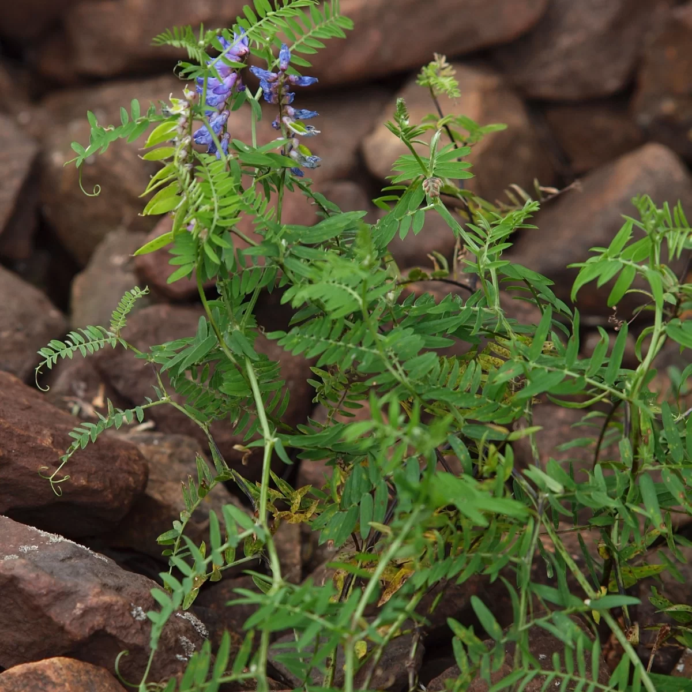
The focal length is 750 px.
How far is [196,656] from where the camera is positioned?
1.10m

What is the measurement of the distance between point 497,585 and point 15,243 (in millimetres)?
2520

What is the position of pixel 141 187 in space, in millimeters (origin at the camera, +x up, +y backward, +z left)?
(699, -3316, 902)

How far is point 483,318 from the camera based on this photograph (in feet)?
4.75

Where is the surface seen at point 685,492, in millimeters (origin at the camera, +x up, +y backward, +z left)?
(-253, -1294, -584)

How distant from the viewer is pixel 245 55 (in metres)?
1.33

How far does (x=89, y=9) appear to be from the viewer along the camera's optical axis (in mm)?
3533

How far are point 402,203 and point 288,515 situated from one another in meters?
0.63

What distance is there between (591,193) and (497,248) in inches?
82.7

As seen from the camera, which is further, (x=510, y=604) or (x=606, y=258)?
(x=510, y=604)

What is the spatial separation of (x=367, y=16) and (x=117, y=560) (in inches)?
101

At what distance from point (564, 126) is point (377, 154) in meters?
1.01

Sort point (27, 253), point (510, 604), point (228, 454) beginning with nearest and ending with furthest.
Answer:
point (510, 604) → point (228, 454) → point (27, 253)

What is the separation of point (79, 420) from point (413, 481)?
1158 mm

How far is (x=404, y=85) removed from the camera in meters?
3.62

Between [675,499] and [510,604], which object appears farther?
[510,604]

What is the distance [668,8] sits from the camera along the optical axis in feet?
11.2

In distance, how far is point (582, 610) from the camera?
3.78 ft

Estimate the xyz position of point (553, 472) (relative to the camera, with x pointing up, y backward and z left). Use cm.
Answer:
(-20, -121, -34)

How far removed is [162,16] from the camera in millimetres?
3443

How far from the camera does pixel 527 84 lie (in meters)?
3.60

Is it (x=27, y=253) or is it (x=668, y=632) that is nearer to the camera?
(x=668, y=632)

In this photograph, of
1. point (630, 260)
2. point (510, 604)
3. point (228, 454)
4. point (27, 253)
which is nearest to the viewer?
point (630, 260)
